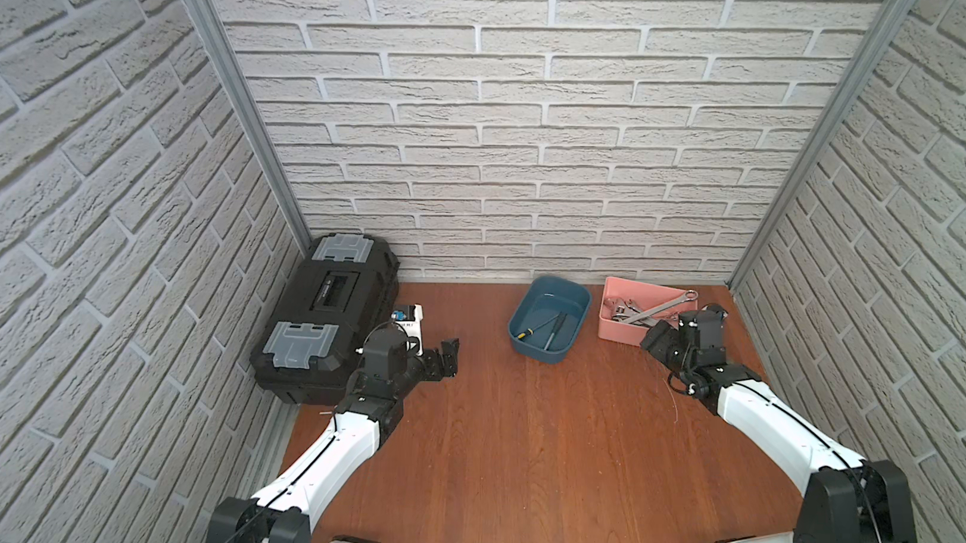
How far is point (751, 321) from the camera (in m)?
1.20
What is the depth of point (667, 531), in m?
0.82
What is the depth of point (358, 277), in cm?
99.2
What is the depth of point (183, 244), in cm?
72.1
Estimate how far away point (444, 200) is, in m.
1.07
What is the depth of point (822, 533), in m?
0.44
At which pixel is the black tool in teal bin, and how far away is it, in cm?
(555, 318), 114.5 cm
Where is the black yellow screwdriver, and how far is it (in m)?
(527, 331), 1.104 m
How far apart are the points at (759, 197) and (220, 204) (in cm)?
118.7
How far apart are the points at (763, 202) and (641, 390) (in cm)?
56.0
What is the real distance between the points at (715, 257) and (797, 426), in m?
0.78
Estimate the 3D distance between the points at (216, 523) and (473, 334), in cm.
73.9
